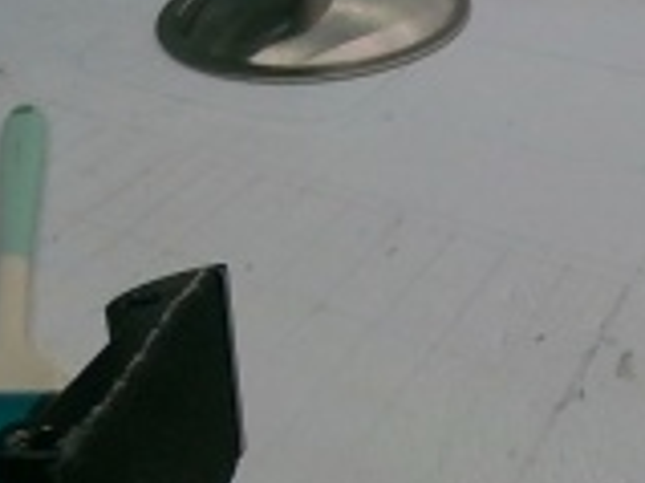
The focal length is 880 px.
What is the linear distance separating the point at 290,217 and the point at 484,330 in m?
0.085

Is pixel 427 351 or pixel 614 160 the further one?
pixel 614 160

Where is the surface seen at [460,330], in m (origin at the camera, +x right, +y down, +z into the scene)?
(0.039, 0.025, 0.243)

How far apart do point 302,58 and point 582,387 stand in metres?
0.209

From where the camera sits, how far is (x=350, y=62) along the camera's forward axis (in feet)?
1.229

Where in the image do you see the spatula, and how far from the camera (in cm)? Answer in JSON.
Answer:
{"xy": [14, 241], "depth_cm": 30.1}

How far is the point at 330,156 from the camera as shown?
0.324 meters

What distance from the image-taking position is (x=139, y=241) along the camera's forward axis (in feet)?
0.969

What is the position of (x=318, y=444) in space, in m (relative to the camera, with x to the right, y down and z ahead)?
(0.000, 0.050, 0.218)

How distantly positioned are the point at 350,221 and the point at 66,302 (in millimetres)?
89

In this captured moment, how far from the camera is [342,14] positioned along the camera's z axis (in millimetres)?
401

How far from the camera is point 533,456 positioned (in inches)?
8.07

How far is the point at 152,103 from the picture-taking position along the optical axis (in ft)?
1.220

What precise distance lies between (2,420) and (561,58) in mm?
328

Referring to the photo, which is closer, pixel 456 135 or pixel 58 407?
pixel 58 407

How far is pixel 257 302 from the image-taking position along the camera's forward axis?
264mm

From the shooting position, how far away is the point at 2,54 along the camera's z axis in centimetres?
42.4

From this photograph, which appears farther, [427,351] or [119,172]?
[119,172]
